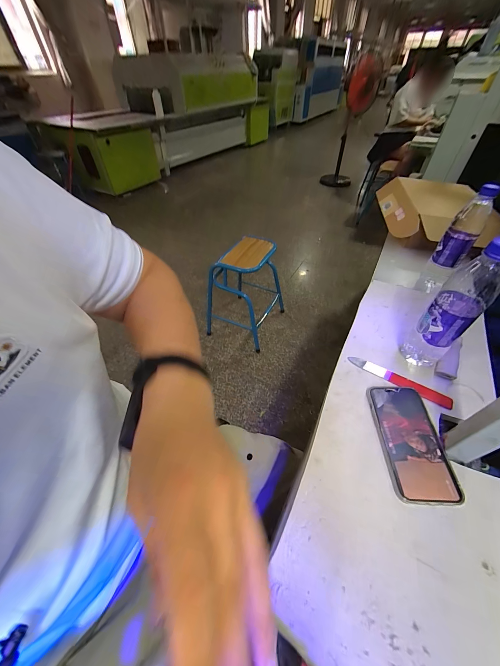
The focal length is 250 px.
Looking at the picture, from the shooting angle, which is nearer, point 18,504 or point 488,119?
point 18,504

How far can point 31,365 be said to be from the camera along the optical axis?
184 millimetres

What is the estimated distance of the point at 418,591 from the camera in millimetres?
267

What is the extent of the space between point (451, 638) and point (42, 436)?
43.0 centimetres

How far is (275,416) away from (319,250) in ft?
4.855

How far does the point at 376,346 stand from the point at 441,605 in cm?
35.0

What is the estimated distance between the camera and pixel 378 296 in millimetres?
593

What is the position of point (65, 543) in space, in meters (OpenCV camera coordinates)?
(-0.180, 0.205, 0.241)

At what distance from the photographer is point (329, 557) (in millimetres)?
285

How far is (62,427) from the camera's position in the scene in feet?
0.724

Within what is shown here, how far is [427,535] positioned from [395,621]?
9.3 cm

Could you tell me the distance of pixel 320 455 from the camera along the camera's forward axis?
0.357 meters

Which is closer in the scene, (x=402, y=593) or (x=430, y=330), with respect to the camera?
(x=402, y=593)

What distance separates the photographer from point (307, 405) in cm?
117.7

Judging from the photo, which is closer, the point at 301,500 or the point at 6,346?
the point at 6,346

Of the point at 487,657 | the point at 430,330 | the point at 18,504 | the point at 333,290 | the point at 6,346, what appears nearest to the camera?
the point at 6,346

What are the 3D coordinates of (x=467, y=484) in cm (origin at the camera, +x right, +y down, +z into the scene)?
(28.5, 19.9, 32.5)

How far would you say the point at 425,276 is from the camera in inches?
25.74

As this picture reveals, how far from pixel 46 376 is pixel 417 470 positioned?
0.438 meters

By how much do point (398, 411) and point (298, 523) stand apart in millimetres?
220

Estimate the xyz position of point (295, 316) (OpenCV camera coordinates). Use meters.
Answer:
(0.308, -0.113, 1.670)

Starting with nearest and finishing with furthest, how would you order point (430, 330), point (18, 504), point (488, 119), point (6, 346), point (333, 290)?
point (6, 346) < point (18, 504) < point (430, 330) < point (488, 119) < point (333, 290)

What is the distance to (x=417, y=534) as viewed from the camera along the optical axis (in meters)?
0.297
